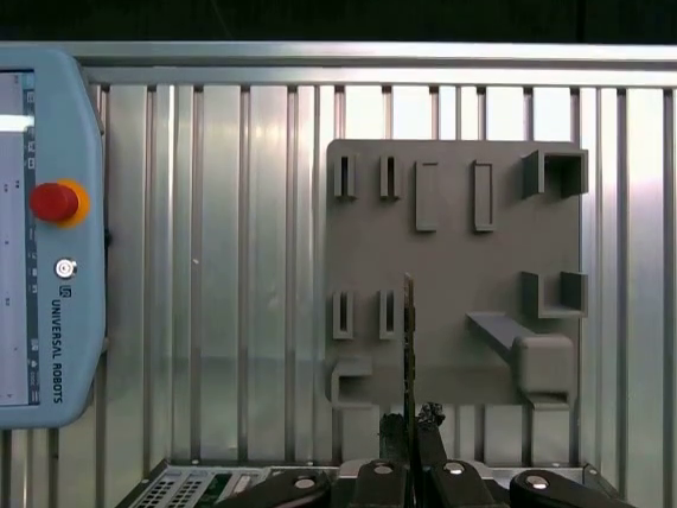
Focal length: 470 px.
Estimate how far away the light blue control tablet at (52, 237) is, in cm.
36.2
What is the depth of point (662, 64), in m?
0.395
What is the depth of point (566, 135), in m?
0.394
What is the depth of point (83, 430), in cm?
39.0
